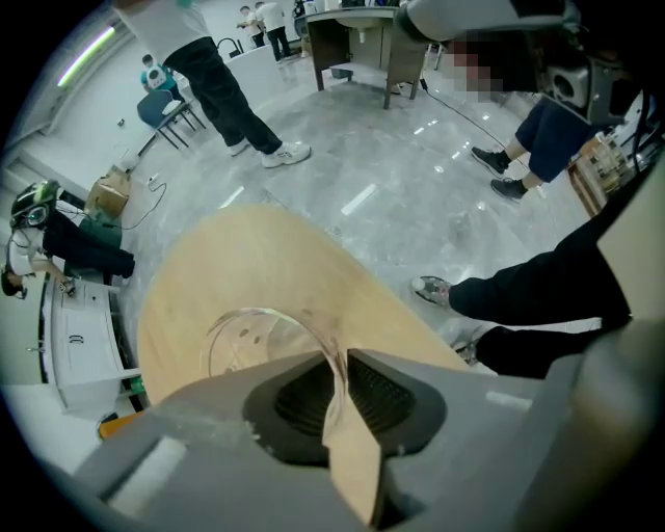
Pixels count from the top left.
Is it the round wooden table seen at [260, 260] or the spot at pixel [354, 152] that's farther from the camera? spot at pixel [354, 152]
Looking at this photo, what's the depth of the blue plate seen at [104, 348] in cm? not in the image
